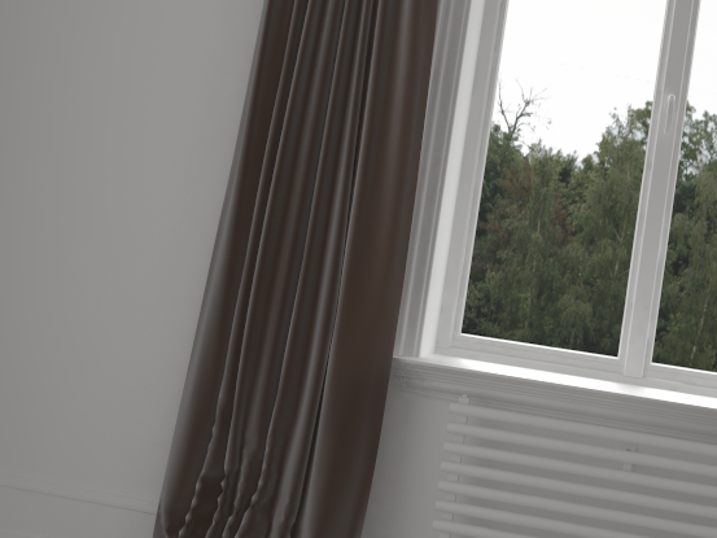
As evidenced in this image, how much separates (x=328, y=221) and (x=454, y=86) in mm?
493

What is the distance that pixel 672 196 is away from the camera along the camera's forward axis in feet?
10.4

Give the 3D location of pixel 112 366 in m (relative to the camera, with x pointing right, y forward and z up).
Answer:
(-0.65, 3.12, -0.26)

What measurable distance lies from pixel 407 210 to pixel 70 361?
3.33 feet

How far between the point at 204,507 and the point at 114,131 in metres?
1.03

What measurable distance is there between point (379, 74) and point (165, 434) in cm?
110

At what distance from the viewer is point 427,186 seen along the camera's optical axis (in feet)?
9.77

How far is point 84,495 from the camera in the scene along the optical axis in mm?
3109

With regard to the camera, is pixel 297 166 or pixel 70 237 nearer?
pixel 297 166

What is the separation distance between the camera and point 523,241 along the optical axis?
3258 millimetres

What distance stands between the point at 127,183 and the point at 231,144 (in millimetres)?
305

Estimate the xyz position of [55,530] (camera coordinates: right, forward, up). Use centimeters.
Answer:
(-80, 313, -69)

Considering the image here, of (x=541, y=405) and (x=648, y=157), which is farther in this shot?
(x=648, y=157)

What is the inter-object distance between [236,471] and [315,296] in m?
0.49

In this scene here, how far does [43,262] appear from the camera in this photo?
3165 millimetres

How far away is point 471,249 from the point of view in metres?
3.27

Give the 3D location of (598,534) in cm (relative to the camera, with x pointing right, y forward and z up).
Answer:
(57, 274, -63)

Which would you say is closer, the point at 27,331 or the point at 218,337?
the point at 218,337

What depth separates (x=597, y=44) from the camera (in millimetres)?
3230

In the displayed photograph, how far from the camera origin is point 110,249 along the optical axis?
10.3 ft

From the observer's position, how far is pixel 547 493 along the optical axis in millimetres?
2875
